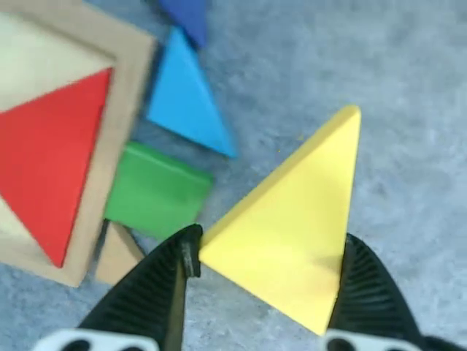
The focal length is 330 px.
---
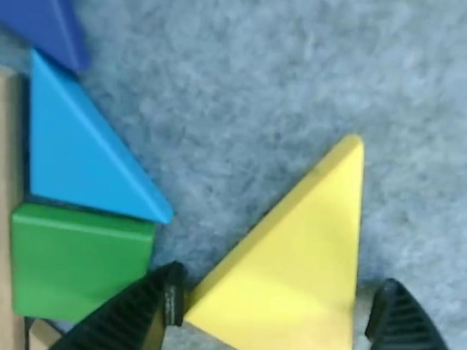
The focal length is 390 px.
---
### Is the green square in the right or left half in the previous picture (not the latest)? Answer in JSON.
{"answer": "left"}

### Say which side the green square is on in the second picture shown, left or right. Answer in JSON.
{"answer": "left"}

